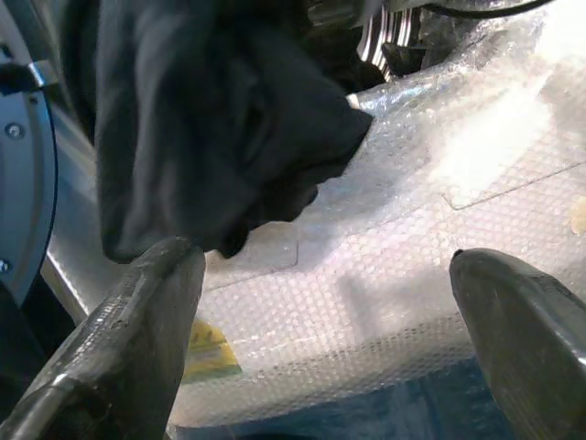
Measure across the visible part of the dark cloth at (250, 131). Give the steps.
Real size ≈ 12.6 cm
Edge pixels: (95, 131), (366, 131)
Size in the image = 366 − 95 = 271 px
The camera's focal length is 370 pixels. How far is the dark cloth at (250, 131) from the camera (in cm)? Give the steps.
Distance from the camera = focal length × real size ÷ size in the image = 370 × 12.6 ÷ 271 = 17.2 cm
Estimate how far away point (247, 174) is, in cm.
17.3
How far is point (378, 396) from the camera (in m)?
0.39
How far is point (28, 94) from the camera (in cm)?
25.5
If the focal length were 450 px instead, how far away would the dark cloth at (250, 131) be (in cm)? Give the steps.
Distance from the camera = focal length × real size ÷ size in the image = 450 × 12.6 ÷ 271 = 20.9 cm
